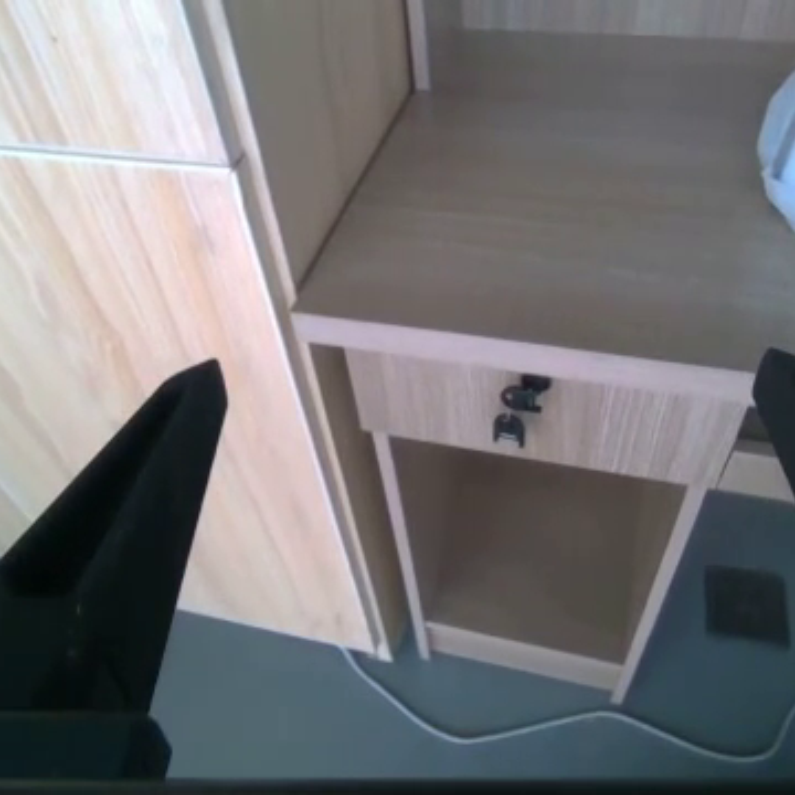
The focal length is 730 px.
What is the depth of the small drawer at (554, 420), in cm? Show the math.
Actual size ≈ 28.1 cm
Edge pixels: (357, 392), (729, 445)
Size in the image = sqrt((729 - 357)^2 + (445 - 392)^2) = 376 px
Distance from the camera = focal length * actual size / size in the image = 730 * 28.1 / 376 = 54.6 cm
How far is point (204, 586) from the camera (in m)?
0.946
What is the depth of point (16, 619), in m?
0.078
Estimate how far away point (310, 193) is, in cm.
52.0
